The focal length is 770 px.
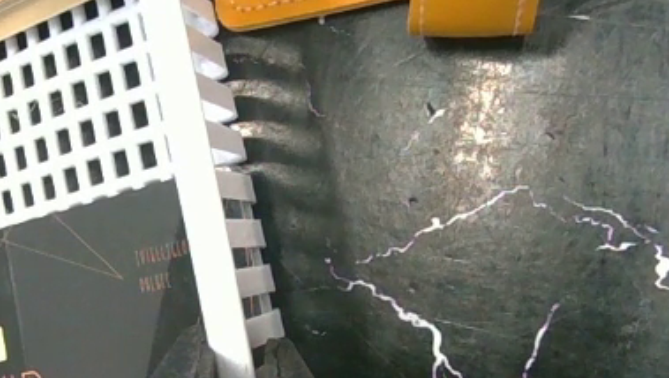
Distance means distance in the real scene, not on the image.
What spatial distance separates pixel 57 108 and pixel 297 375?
10.7 cm

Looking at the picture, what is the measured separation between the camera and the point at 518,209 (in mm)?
150

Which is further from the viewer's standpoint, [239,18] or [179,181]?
[239,18]

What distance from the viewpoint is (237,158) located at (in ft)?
0.521

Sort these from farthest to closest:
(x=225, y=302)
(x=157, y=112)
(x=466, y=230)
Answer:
(x=157, y=112) → (x=466, y=230) → (x=225, y=302)

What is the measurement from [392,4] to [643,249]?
6.7 centimetres

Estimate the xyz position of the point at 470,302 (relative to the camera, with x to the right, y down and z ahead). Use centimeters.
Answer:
(2.6, 2.3, 15.2)

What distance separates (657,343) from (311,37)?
90 mm

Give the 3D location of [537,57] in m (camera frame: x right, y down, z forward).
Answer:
(0.037, -0.024, 0.151)

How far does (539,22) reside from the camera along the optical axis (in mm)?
151

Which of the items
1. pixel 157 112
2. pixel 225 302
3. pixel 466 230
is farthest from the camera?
pixel 157 112

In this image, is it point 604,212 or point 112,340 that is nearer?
point 604,212

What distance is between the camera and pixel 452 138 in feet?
0.509

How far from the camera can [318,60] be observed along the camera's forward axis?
0.165 meters

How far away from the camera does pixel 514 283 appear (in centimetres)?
15.0

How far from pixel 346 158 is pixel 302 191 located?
1.2cm

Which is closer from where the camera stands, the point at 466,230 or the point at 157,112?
the point at 466,230

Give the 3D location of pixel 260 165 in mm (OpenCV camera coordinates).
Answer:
(-17, -5, 169)

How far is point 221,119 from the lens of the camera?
0.511ft

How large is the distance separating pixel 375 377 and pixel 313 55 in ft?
0.226

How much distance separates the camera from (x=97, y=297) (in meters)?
0.175

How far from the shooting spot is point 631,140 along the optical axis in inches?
5.69
